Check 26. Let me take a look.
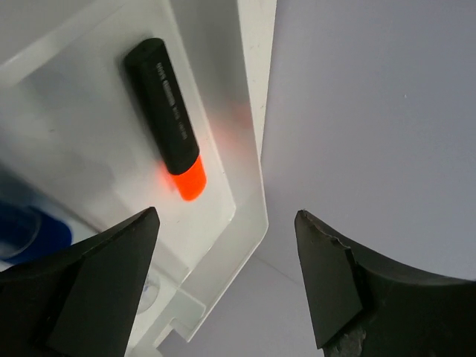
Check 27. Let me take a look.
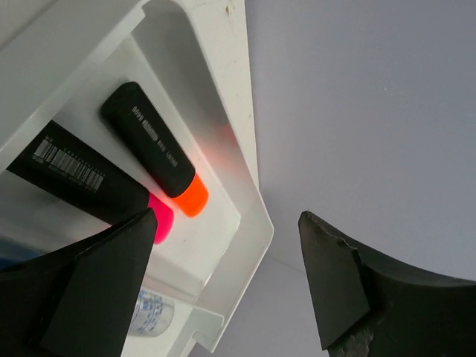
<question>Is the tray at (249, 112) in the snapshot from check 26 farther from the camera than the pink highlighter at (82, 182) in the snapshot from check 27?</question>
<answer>Yes</answer>
